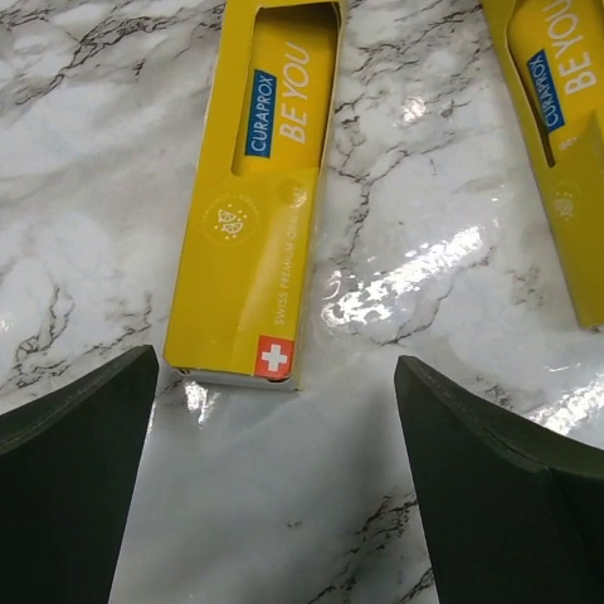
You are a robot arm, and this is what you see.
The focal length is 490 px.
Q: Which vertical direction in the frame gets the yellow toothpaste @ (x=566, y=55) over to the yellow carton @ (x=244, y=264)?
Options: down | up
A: down
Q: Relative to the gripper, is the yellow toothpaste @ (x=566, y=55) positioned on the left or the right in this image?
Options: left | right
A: right
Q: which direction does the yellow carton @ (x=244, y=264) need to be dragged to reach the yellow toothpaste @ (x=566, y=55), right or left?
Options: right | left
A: right
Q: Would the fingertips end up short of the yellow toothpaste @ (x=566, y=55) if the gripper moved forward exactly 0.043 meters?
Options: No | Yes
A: Yes
